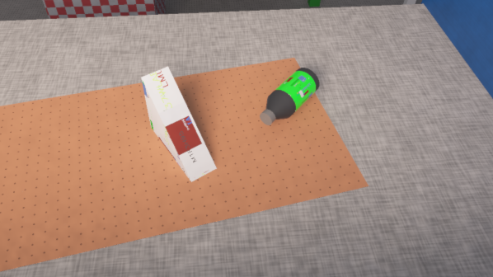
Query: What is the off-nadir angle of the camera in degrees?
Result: 41
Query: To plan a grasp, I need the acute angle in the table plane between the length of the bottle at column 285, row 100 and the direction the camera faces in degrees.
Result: 36
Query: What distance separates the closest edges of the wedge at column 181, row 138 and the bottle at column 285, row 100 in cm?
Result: 13.1
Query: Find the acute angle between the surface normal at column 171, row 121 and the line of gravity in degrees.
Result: 40
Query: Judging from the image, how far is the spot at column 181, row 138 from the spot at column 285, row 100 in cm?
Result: 22.1
